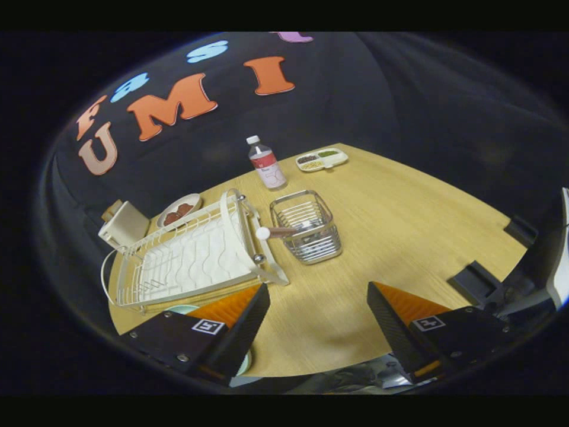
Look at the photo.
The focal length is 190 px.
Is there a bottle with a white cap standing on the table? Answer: Yes, there is.
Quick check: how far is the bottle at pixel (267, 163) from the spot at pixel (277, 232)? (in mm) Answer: 320 millimeters
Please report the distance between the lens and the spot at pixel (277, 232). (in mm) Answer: 209 millimeters
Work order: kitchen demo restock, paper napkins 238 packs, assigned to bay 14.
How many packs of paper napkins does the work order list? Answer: The work order lists 238 packs of paper napkins.
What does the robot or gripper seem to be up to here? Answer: It seems to be getting ready to handle kitchen items on the table, though exactly which one isn't clear.
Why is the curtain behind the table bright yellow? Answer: The curtain behind the table is actually dark, close to black, not bright yellow.
